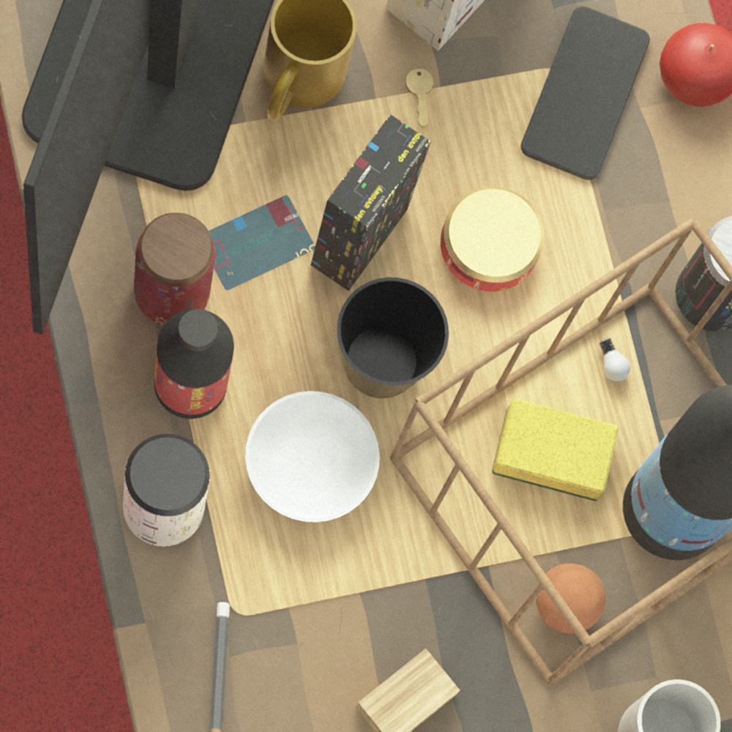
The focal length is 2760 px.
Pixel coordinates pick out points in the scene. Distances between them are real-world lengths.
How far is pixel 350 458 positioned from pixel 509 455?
0.131 meters

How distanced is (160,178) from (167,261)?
0.155 meters

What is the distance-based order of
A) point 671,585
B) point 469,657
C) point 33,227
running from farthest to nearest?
point 469,657 > point 671,585 > point 33,227

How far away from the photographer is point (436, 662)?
2.223 meters

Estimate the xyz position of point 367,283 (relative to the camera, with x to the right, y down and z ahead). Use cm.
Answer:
(0.1, -6.7, 223.1)

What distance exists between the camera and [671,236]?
85.40 inches

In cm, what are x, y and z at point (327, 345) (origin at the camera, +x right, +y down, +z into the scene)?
(-3.2, -1.7, 231.0)

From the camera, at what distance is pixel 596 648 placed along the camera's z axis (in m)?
2.253

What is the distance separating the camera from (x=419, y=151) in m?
2.184

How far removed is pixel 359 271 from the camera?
7.543 feet

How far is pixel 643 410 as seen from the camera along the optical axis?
2.321 meters

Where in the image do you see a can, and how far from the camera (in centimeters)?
(492, 238), 231.2 centimeters

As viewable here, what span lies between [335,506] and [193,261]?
237mm

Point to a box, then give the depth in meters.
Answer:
(369, 202), 2.168 meters

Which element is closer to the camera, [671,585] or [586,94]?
[671,585]

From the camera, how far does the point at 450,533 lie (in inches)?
89.26

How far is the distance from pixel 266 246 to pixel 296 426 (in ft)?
0.524

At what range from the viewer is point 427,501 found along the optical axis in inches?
89.47

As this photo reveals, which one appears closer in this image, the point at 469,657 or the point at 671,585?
the point at 671,585
